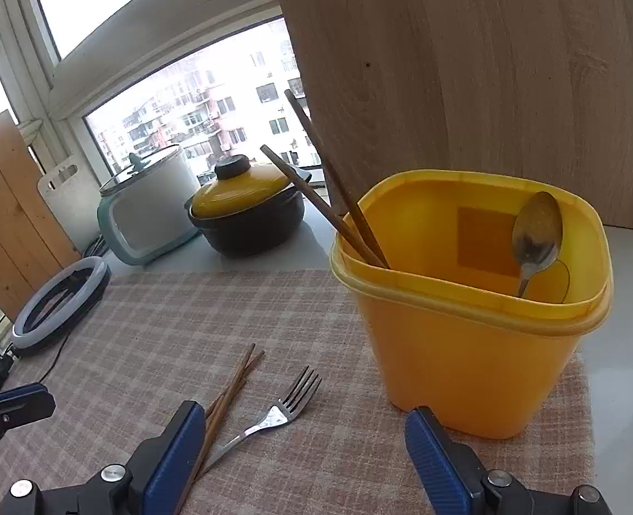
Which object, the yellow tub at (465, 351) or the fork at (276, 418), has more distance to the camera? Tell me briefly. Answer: Probably the fork.
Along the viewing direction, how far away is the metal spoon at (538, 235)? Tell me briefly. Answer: Somewhere near 179 millimeters.
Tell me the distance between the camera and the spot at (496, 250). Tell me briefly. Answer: Depth: 216 millimeters.
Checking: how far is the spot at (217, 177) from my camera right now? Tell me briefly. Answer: Looks like 451 millimeters.
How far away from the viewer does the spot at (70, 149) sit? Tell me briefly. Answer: Around 654 millimeters.
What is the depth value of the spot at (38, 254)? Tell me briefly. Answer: Depth: 580 millimeters.
